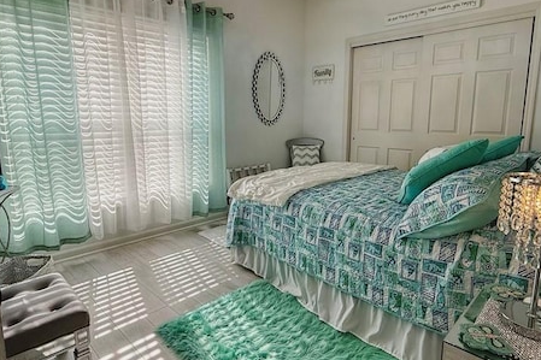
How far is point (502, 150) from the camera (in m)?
2.227
